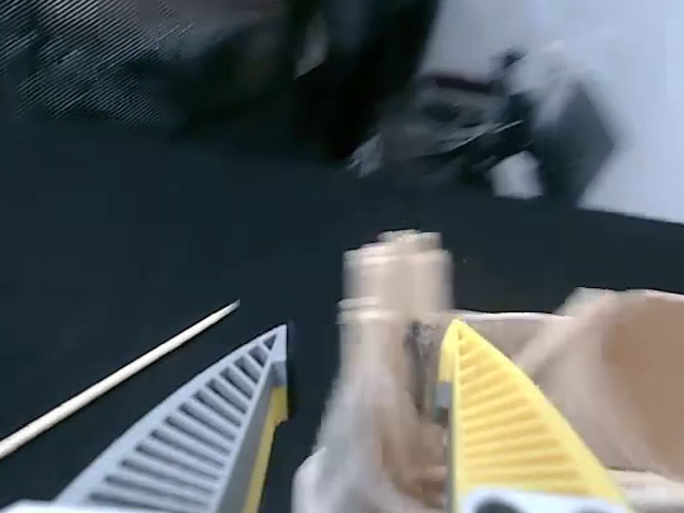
**Question:** Is pixel (118, 156) nearer the camera than pixel (248, 326) is?
**Answer:** No.

**Question:** What is the distance between the camera and pixel (246, 187)? Tell me briefly.
**Answer:** Somewhere near 429 millimetres.

**Question:** How far is pixel (352, 241) away from pixel (491, 406)? Tell me briefly.
**Answer:** Roughly 321 millimetres.

